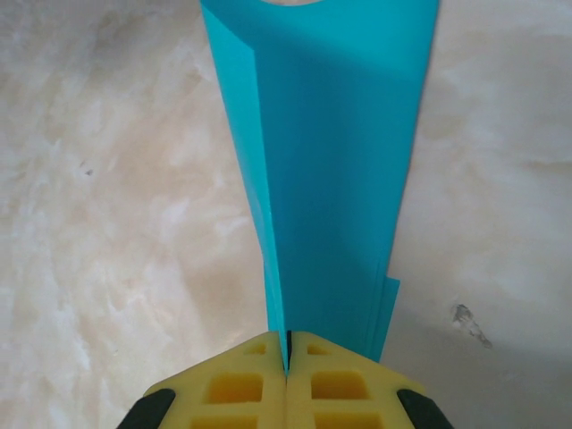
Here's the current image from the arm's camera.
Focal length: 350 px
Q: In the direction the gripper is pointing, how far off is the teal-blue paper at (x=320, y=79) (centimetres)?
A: 6.5 cm
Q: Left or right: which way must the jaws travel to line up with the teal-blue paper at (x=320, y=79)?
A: right
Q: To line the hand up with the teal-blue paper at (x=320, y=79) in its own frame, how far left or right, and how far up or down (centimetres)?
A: right 1.2 cm / up 6.2 cm
